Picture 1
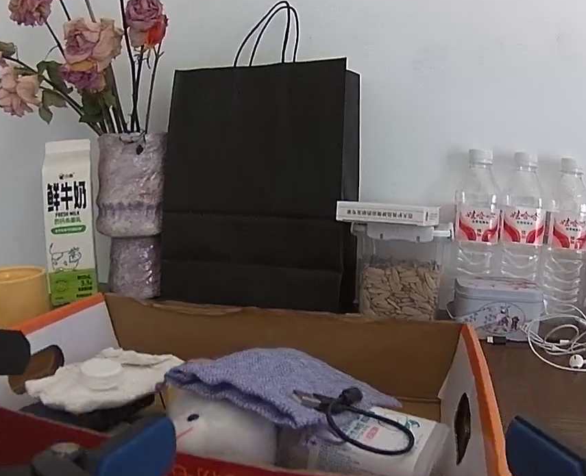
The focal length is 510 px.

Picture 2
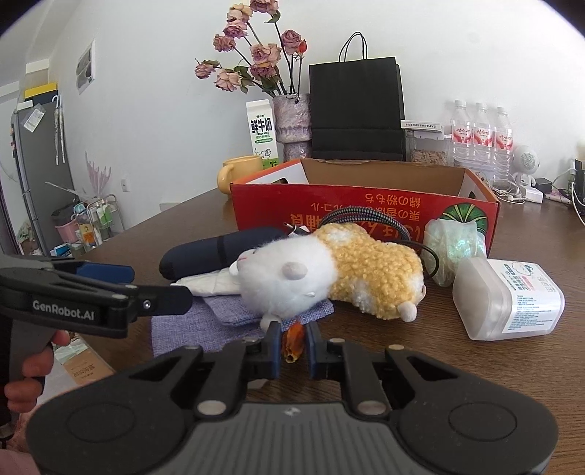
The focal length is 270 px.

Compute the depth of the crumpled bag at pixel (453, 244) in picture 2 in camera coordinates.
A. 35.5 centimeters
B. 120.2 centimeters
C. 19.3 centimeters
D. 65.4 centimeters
C

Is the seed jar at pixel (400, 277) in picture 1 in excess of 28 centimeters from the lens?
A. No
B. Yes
B

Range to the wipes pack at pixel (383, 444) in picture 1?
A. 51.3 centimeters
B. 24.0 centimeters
B

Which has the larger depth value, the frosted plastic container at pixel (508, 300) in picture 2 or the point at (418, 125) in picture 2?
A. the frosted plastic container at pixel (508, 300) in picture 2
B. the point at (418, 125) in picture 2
B

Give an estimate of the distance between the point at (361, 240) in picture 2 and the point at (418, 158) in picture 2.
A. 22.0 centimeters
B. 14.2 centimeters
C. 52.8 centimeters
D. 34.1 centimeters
C

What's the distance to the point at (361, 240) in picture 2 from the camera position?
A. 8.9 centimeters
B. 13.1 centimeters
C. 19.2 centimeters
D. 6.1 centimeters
C

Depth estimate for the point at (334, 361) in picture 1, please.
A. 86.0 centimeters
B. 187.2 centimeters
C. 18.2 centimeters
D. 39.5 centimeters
D

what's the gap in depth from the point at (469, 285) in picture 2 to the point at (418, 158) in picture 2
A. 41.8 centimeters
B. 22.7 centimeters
A

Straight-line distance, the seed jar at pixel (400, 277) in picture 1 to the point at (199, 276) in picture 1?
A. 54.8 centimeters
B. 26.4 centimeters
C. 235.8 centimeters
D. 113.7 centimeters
B

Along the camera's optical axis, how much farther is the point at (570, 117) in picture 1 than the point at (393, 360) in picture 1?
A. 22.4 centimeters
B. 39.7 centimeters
A

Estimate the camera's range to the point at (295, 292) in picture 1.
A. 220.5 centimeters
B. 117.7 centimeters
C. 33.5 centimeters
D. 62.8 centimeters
D

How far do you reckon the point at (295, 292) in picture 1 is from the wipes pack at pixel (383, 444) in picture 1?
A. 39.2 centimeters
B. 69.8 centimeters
A

